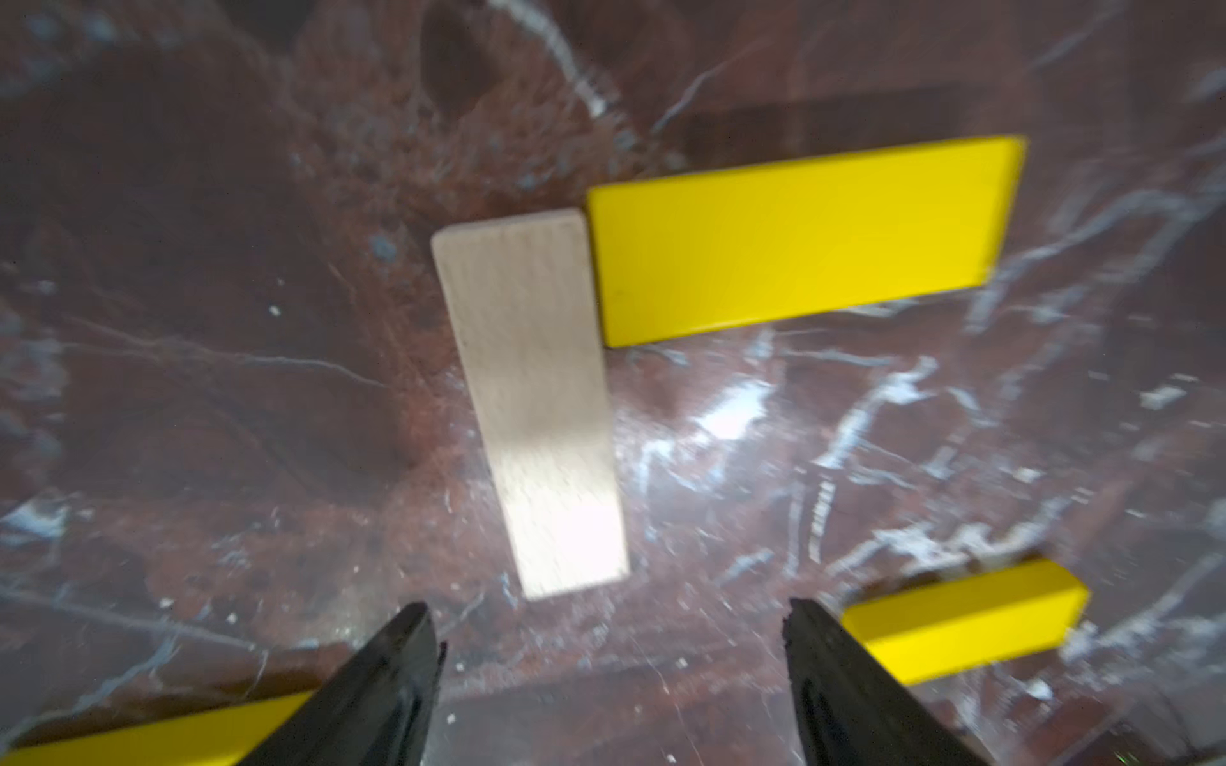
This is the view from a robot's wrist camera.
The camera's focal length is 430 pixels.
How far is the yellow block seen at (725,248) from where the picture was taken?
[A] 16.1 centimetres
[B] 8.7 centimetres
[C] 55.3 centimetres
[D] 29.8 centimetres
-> [B] 8.7 centimetres
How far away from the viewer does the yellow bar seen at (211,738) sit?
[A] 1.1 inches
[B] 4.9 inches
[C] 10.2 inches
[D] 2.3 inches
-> [B] 4.9 inches
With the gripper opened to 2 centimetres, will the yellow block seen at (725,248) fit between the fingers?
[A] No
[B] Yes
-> [A] No
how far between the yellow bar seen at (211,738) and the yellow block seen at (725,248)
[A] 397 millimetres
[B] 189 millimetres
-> [B] 189 millimetres
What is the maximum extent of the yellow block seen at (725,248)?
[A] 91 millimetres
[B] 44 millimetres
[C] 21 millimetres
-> [A] 91 millimetres
